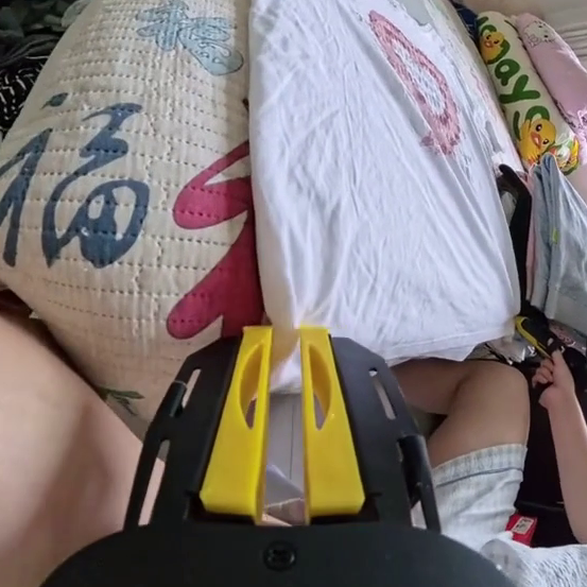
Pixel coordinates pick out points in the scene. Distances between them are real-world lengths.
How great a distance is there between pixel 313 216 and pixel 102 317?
0.540 feet

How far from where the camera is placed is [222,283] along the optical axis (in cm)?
19.1

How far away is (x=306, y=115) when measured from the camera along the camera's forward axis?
0.236 metres

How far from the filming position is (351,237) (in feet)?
0.824

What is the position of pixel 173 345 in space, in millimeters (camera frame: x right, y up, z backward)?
(-78, -33, -182)

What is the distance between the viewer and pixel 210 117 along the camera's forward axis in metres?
0.186

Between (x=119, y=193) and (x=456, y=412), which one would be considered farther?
(x=456, y=412)

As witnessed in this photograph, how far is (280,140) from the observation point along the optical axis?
215 mm

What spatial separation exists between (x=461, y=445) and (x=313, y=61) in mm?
577

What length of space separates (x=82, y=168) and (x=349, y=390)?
179 mm

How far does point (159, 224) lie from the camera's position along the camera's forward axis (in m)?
0.161

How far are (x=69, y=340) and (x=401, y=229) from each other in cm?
31.3

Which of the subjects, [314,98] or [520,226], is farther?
[520,226]

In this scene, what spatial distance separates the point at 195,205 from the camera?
0.573 feet

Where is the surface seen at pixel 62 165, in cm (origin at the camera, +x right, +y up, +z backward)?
(-13.2, 7.8, -13.3)

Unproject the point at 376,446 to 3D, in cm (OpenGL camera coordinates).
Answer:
(2.2, -3.9, -7.0)

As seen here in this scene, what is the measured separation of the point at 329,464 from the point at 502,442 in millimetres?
537

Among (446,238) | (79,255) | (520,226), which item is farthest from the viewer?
(520,226)

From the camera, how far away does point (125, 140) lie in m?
0.149

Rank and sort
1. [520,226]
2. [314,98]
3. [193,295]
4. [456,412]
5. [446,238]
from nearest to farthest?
[193,295]
[314,98]
[446,238]
[456,412]
[520,226]

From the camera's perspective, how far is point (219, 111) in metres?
0.193

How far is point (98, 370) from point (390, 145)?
359 millimetres

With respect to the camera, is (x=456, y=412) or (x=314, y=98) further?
(x=456, y=412)
